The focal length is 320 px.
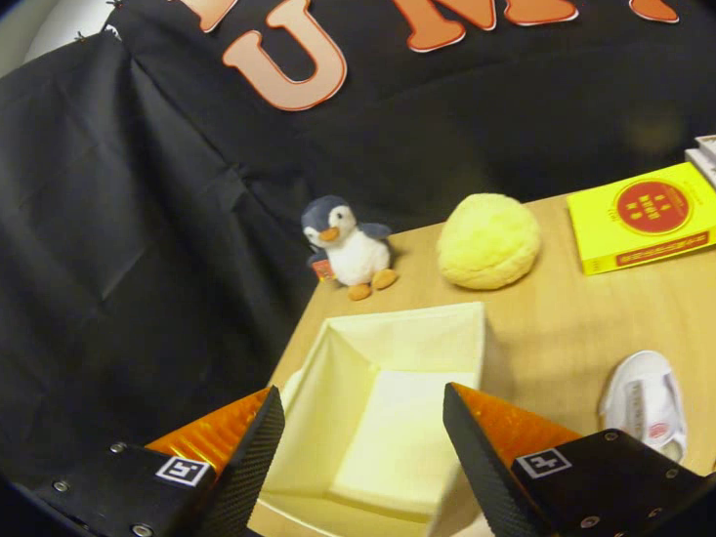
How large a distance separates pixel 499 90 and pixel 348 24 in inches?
13.33

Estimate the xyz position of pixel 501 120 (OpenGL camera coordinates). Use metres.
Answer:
(0.290, 0.339, -0.534)

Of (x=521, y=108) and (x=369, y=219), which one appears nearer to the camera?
(x=521, y=108)

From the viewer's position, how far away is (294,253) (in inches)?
41.66

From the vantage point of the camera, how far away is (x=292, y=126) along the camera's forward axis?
2.414 feet

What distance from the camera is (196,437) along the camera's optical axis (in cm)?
9.0

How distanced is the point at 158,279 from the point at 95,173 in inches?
17.21

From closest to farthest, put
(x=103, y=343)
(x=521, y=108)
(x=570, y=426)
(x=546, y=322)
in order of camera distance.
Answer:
1. (x=570, y=426)
2. (x=546, y=322)
3. (x=521, y=108)
4. (x=103, y=343)

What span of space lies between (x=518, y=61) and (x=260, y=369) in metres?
1.210

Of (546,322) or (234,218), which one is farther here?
(234,218)

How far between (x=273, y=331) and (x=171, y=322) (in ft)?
1.167

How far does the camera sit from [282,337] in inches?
41.82

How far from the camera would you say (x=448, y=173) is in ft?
2.233

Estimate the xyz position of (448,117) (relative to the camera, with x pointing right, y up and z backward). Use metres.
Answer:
(0.189, 0.357, -0.576)

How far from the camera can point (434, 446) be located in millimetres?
328

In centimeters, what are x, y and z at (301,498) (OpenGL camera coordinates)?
(-7.1, -33.5, -29.8)

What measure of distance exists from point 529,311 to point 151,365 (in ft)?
3.075

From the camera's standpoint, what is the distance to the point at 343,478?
1.134 feet

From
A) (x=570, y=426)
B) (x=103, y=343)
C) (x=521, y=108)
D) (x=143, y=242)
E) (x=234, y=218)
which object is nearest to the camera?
(x=570, y=426)

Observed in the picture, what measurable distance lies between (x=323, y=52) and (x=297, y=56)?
7.1 centimetres

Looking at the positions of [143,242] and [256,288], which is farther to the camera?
[256,288]

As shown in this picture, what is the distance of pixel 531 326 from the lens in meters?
0.393

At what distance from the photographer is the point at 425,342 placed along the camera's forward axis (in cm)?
34.9
